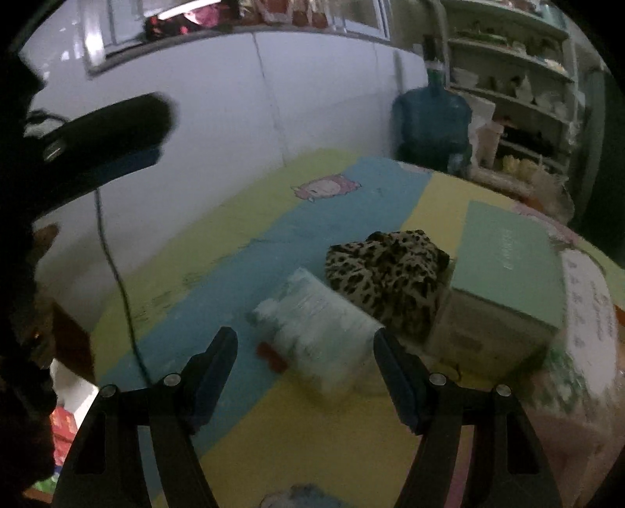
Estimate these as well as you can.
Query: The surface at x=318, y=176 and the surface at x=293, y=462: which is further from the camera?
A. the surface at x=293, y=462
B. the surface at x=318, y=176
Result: B
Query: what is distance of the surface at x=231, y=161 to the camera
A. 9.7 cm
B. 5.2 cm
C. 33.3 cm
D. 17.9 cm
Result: C
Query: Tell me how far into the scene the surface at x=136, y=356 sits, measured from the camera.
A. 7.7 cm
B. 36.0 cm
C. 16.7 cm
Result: C
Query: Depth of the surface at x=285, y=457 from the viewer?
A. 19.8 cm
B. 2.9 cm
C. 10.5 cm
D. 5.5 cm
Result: C
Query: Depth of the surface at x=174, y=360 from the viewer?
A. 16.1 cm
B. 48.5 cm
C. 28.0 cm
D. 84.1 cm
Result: A
